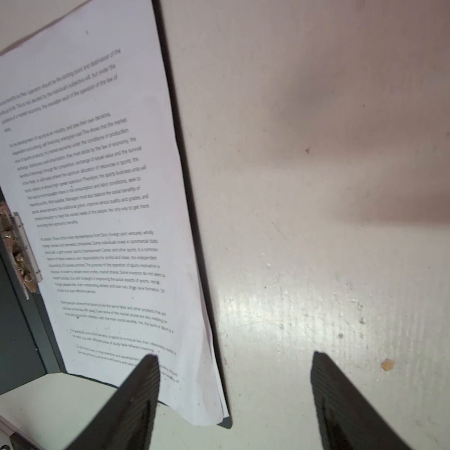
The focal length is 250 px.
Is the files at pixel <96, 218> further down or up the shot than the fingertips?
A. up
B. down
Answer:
A
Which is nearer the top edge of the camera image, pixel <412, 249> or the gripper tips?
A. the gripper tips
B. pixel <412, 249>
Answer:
B
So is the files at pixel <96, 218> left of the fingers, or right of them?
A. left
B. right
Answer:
A
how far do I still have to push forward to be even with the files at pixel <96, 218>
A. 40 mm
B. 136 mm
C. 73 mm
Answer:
B
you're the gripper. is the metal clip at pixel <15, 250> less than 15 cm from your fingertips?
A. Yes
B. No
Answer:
B
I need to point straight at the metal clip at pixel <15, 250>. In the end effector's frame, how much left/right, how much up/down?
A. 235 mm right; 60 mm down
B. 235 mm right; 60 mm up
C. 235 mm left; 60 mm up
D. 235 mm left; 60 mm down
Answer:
D
